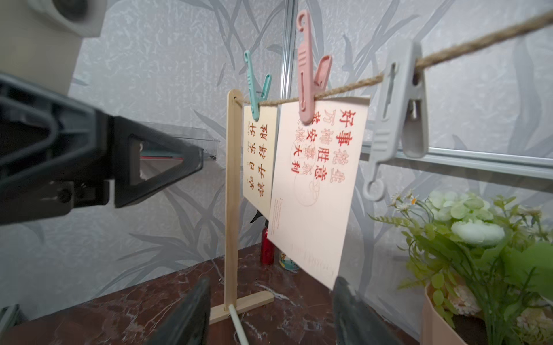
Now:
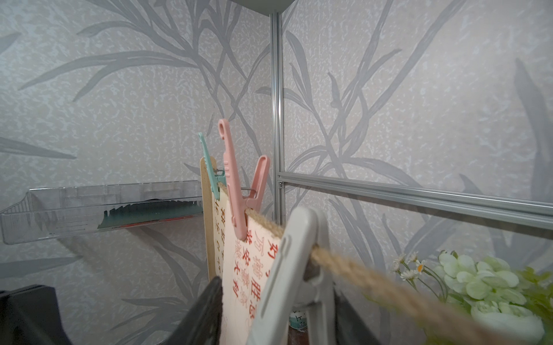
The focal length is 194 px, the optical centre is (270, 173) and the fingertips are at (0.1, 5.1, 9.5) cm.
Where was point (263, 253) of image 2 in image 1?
[334, 122]
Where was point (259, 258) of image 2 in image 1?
[329, 129]
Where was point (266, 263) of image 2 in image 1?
[337, 129]
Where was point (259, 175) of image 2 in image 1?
[319, 74]
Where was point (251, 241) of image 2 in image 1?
[319, 119]
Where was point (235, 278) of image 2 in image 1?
[295, 159]
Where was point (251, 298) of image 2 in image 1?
[318, 163]
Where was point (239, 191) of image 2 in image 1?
[310, 78]
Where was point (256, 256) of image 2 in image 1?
[325, 128]
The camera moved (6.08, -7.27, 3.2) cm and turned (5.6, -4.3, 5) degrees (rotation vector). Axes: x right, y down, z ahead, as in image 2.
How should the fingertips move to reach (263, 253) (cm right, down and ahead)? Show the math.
In image 1: (334, 122)
Lens distortion: small, but non-square pixels can throw off triangulation
Estimated depth ≈ 12.0 cm
Right of the camera ≈ -0.4 cm
Down from the camera ≈ 4.6 cm
Offset = (right, down, depth) - fingertips = (-0.4, 4.6, 12.0) - (0.1, 5.1, 9.5) = (-0.5, -0.5, 2.5) cm
If I closed now, would that point be between the fingertips? no
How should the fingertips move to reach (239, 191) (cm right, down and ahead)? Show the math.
In image 1: (310, 78)
Lens distortion: small, but non-square pixels can throw off triangulation
Estimated depth ≈ 13.2 cm
Right of the camera = (x - centre x) * depth / focal length = (239 - 270) * 13.2 / 194 = -2.1 cm
Down from the camera = (y - centre y) * depth / focal length = (191 - 173) * 13.2 / 194 = 1.2 cm
Offset = (right, down, depth) - fingertips = (-2.1, 1.2, 13.2) - (0.1, 5.1, 9.5) = (-2.2, -3.9, 3.7) cm
If I closed now, would that point be between the fingertips? no
